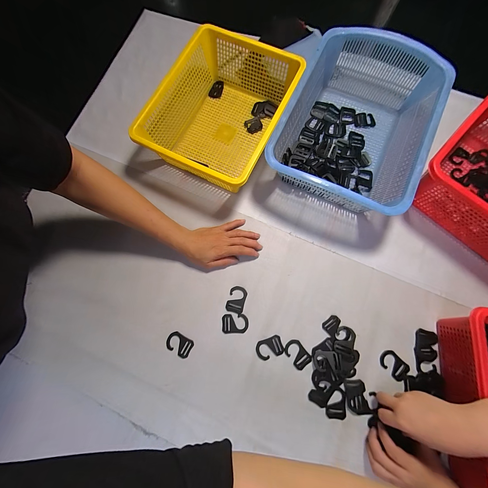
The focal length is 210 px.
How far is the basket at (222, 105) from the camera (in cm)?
44.6
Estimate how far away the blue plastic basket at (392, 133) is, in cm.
43.1
